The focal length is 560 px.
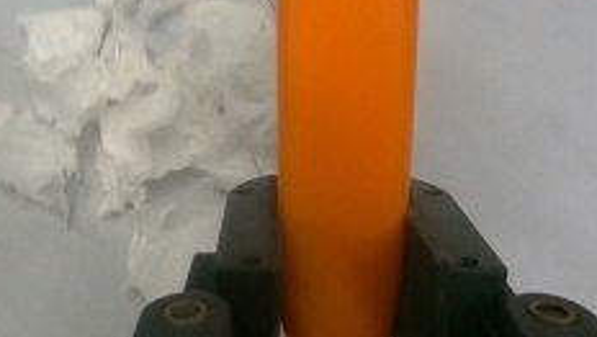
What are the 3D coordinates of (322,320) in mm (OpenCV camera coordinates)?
(4, 25, 91)

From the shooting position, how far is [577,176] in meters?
0.20

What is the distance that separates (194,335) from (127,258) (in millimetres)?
153

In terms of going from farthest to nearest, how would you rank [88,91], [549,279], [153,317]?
[88,91] > [549,279] > [153,317]

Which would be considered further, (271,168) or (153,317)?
(271,168)

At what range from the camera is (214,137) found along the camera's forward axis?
21.3cm

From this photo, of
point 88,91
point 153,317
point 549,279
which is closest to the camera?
point 153,317

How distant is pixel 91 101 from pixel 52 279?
0.231ft

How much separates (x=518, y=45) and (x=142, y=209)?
0.15 metres

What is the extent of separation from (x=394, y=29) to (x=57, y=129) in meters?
0.17

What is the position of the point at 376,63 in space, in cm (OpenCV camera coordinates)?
(1.2, -1.6, 8.4)

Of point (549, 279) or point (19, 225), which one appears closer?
point (549, 279)

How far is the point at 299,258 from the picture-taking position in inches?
3.57

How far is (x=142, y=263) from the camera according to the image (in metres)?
0.21

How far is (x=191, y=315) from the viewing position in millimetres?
73

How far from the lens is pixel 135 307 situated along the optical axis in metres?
0.20

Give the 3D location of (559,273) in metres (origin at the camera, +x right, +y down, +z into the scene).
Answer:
(0.088, 0.036, 0.190)

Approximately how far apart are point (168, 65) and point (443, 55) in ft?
0.34

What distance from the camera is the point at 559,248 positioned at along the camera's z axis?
191 millimetres

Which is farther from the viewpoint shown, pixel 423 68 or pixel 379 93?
pixel 423 68

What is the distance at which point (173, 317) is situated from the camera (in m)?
0.07

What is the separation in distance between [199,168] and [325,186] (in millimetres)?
132

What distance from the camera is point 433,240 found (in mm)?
83
